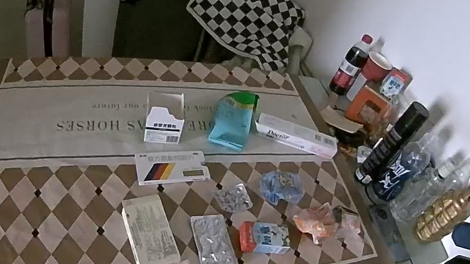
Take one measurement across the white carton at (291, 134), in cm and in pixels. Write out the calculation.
Physical size ≈ 22.4 cm
Opposite edges: (255, 122), (336, 150)
Apparent size = sqrt((336 - 255)^2 + (150 - 122)^2) = 86 px
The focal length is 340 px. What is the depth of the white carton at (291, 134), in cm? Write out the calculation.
Depth = focal length * physical size / apparent size = 340 * 22.4 / 86 = 88.6 cm
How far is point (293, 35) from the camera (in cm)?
142.2
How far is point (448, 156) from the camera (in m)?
0.819
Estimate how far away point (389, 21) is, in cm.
97.8
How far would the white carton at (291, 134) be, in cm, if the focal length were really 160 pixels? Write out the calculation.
Depth = focal length * physical size / apparent size = 160 * 22.4 / 86 = 41.7 cm
